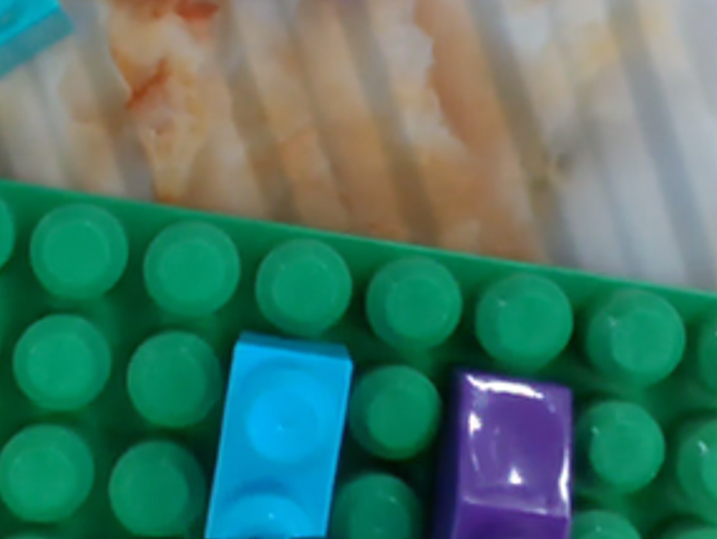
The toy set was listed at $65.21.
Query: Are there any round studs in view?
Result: Yes, there are many round studs in view.
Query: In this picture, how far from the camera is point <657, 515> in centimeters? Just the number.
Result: 34.6
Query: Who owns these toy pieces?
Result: Can't tell from the photo.
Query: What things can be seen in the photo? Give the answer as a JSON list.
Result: ["green studded baseplate", "light-blue brick", "purple brick", "blue piece at the top-left corner", "mottled brown and white surface"]
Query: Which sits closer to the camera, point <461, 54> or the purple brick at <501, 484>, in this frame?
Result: purple brick at <501, 484>
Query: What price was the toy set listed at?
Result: $65.21
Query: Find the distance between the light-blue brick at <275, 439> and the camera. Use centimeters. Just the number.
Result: 28.6
